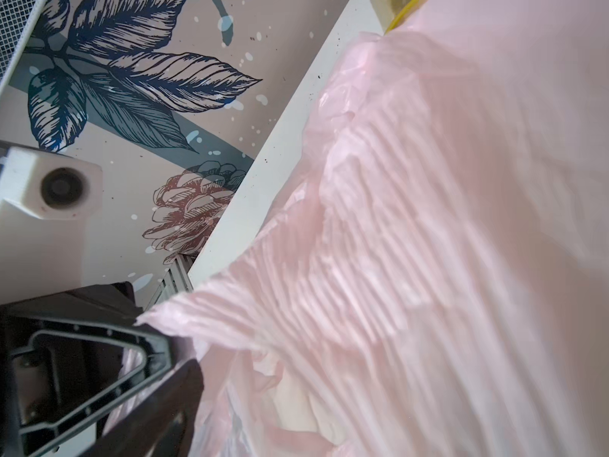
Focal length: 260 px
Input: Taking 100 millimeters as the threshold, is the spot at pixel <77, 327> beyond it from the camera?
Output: Yes
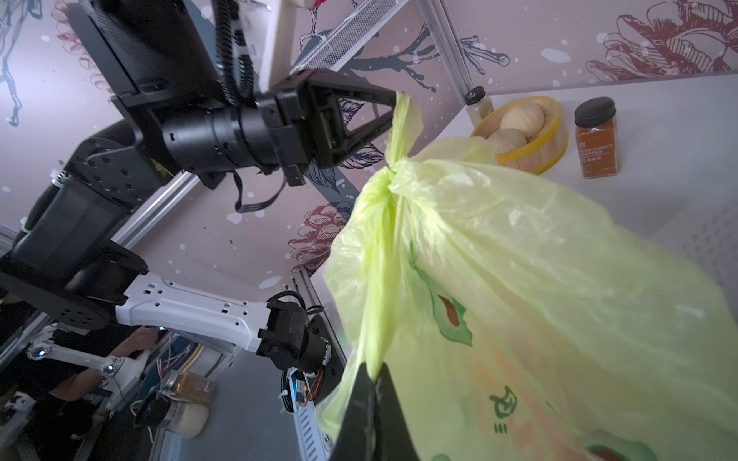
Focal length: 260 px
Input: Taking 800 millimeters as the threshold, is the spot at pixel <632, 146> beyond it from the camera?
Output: No
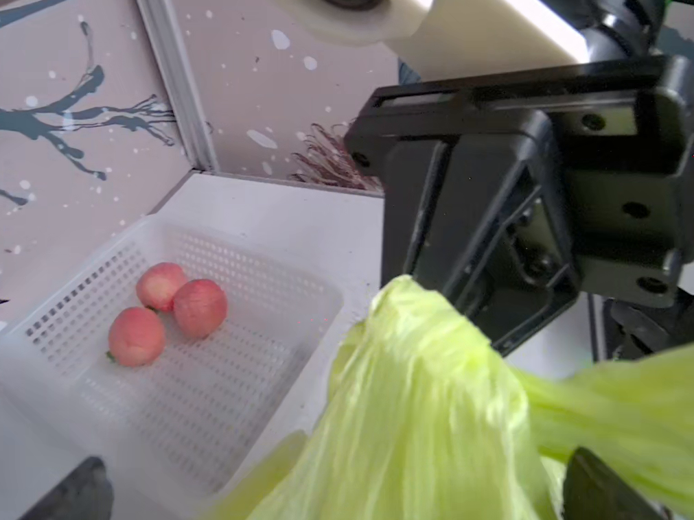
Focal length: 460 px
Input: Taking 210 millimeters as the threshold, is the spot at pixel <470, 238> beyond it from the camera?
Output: No
